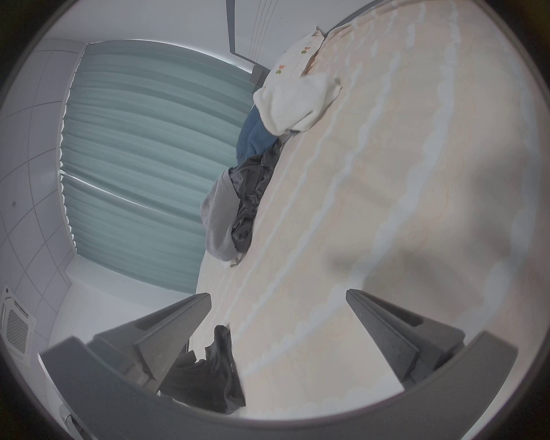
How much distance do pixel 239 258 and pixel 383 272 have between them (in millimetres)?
323

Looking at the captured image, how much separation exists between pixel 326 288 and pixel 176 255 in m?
2.318

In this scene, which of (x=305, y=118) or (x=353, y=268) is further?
(x=305, y=118)

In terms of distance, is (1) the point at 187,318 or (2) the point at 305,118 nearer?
(1) the point at 187,318

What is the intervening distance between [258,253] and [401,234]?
0.763ft

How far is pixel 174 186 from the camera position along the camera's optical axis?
140.1 centimetres

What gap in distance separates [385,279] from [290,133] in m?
0.327

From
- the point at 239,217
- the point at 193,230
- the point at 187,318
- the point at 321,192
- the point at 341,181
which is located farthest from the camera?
the point at 193,230

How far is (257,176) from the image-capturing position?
34.5 cm

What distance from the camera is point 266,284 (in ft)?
0.704

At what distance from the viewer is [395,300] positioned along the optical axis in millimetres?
71

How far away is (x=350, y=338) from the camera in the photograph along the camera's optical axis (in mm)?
85

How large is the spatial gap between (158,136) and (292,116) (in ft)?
5.134

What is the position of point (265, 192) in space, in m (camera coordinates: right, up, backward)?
(-0.021, 0.066, -0.355)

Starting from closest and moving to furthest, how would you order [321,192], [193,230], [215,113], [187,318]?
[187,318]
[321,192]
[215,113]
[193,230]

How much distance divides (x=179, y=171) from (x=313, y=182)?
160.8 centimetres

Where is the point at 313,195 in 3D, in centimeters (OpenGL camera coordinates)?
(4.9, 3.1, -18.3)

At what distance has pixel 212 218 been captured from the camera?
0.327 m

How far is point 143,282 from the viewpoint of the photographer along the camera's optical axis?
6.479ft

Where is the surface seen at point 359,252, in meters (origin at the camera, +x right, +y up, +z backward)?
(0.067, -0.025, -0.107)

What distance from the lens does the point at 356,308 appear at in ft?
0.244

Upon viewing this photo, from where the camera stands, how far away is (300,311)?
138mm

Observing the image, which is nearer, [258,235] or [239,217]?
[258,235]
